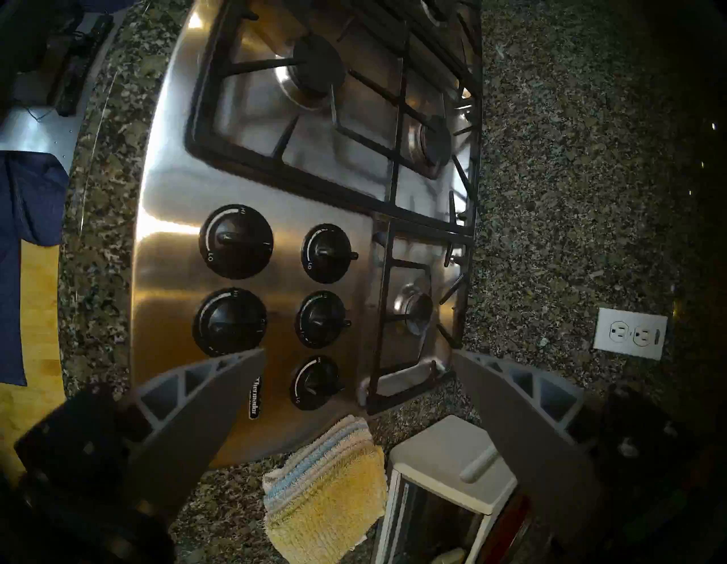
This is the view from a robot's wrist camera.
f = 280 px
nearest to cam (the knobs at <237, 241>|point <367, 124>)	The knobs at <237, 241>
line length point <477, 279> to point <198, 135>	0.54 meters
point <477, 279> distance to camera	0.57 meters
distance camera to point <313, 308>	0.31 meters
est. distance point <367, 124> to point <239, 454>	0.40 meters
